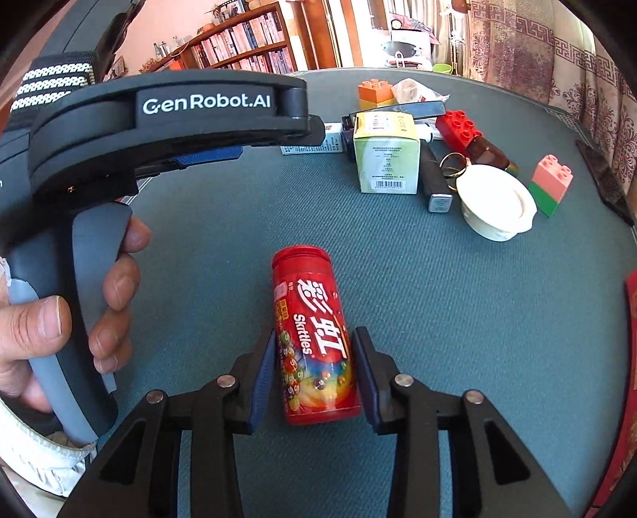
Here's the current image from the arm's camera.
> Is the red tube at x=315, y=353's width under 0.6 inches? True or false?
false
